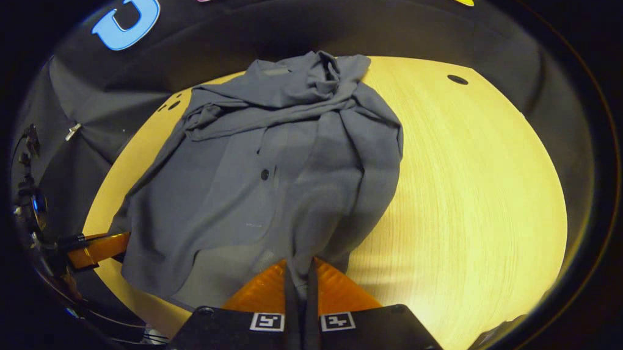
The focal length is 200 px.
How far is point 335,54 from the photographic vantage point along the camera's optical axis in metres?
0.467

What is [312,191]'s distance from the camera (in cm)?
20.4

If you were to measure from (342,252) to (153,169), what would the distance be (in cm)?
37.7

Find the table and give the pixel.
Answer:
[475,185]

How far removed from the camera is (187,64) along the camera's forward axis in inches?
17.94

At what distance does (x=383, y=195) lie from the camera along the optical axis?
19.2 centimetres

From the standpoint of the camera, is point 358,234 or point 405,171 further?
point 405,171

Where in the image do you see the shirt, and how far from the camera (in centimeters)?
(273, 179), 24.2 centimeters

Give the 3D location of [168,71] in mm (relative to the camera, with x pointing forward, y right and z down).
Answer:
(463, -497, -426)

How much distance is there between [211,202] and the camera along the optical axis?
23.5 centimetres

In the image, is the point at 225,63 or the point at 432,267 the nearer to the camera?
the point at 432,267

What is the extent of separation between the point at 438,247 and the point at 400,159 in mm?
125

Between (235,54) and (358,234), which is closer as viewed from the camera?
(358,234)

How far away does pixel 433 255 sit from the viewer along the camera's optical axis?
0.155 metres

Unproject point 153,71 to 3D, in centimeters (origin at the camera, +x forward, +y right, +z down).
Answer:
(43.1, -55.7, -43.3)

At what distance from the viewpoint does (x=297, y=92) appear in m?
0.279

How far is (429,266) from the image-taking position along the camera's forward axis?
15.0 centimetres

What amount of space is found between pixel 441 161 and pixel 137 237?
458mm

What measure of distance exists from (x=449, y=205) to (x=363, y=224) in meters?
0.111
